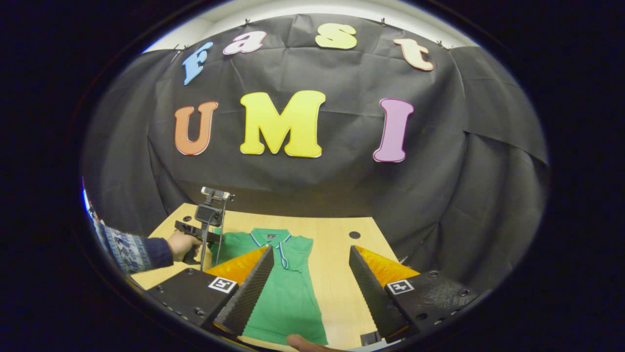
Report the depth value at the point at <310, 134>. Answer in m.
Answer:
0.594 m
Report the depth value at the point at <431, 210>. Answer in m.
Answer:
0.644 m
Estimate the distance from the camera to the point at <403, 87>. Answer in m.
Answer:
0.486 m
